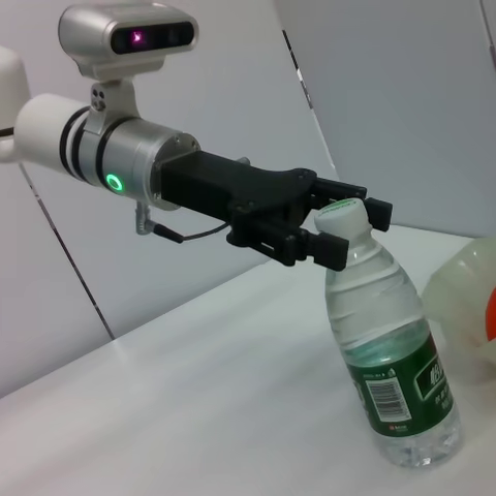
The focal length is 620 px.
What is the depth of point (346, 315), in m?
0.379
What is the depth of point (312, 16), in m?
0.833
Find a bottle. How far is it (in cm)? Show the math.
Location: (379, 326)
Endpoints: (340, 348), (424, 320)
Apparent size = √((424 − 340)² + (348 − 320)²) = 89 px
Real size ≈ 5.5 cm
Distance = focal length × real size ÷ apparent size = 620 × 5.5 ÷ 89 = 38.3 cm
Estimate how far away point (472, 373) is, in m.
0.491
